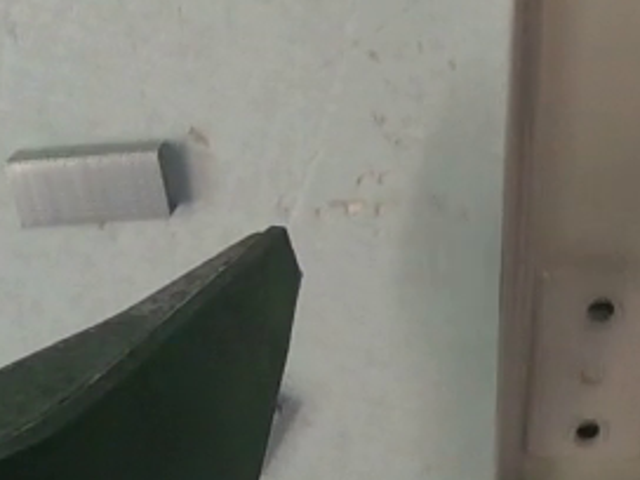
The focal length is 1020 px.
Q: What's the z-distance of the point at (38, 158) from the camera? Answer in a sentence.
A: The depth is 7.5 inches.
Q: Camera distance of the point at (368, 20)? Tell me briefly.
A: 6.8 inches, roughly.
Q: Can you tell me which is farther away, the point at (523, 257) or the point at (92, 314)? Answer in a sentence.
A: The point at (92, 314) is more distant.
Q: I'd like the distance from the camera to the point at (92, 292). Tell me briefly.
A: Looks like 8.1 inches.
